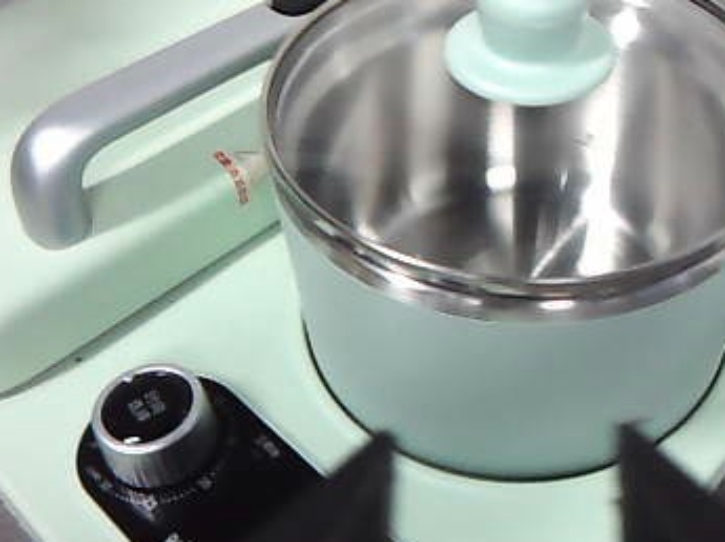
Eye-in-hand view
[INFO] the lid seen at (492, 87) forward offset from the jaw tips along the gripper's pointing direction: 155 millimetres.
